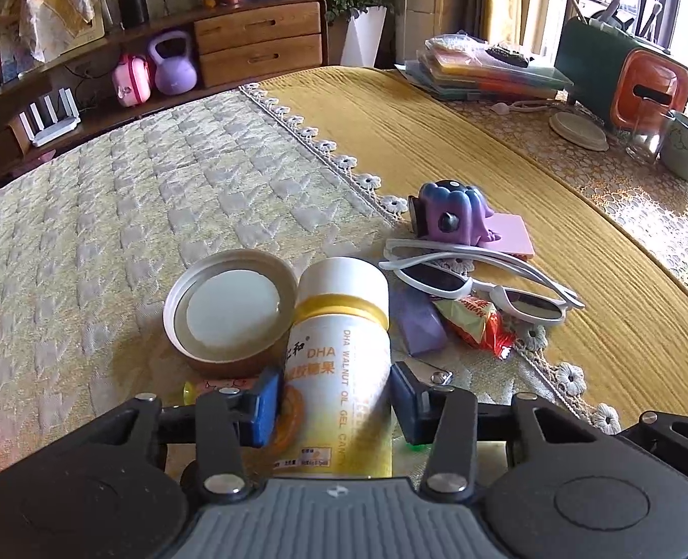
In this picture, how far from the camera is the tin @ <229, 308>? 19.5cm
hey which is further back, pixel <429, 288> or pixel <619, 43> Pixel <619, 43>
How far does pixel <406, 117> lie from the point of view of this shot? 38.6cm
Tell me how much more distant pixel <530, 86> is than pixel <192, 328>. 22.9cm
